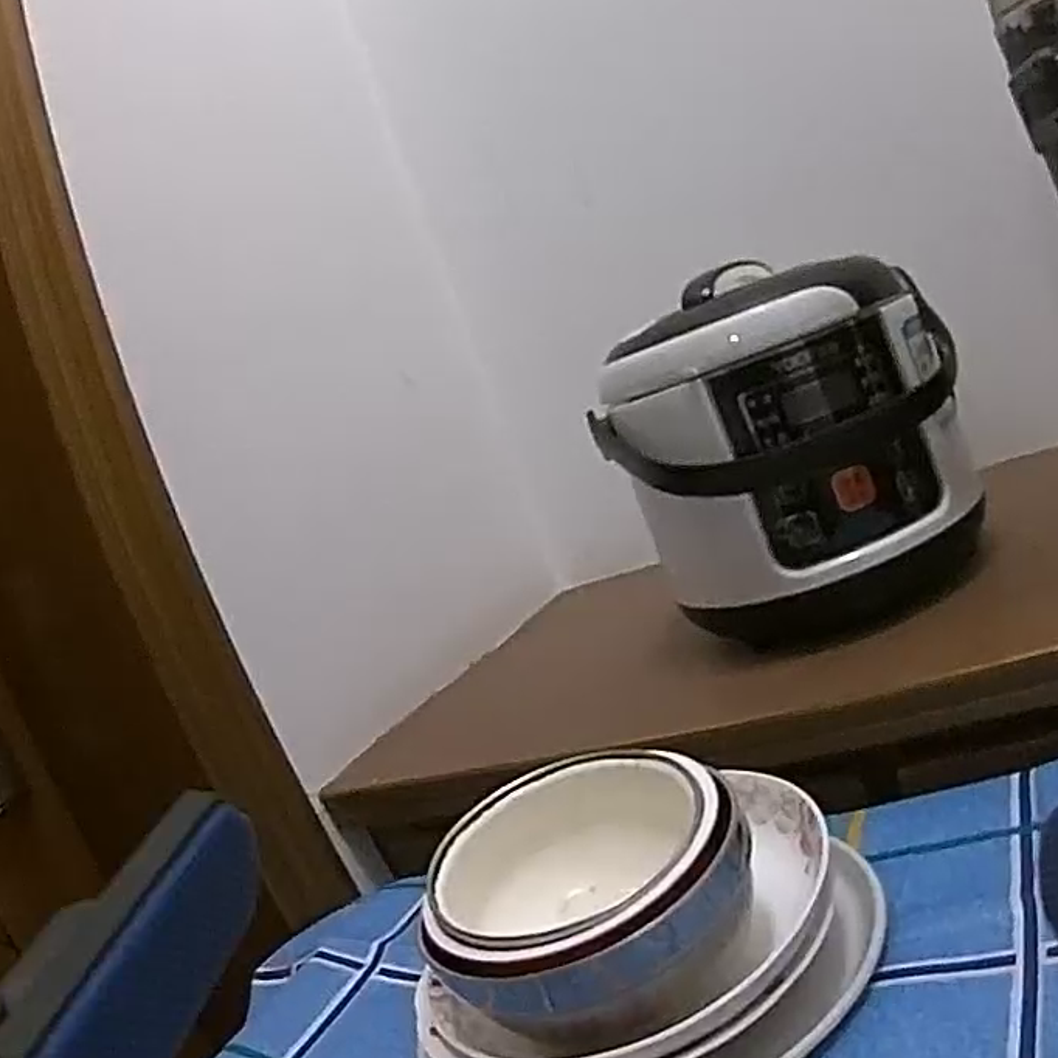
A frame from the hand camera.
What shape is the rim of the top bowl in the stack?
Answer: The rim of the top bowl is round.
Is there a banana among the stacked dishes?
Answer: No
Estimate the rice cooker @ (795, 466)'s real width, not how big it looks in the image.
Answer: I'd estimate 21.0 cm.
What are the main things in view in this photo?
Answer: Electric cooker, stacked bowls and plates, blue tablecloth, wooden table
